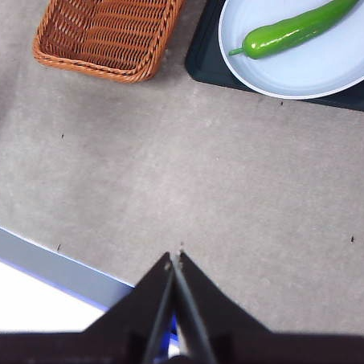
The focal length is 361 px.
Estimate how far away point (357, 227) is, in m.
0.357
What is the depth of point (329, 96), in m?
0.390
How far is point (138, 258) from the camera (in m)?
0.431
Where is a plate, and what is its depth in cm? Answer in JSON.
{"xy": [328, 65], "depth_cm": 39.7}
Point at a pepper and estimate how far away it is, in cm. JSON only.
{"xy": [297, 27], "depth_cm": 38.9}
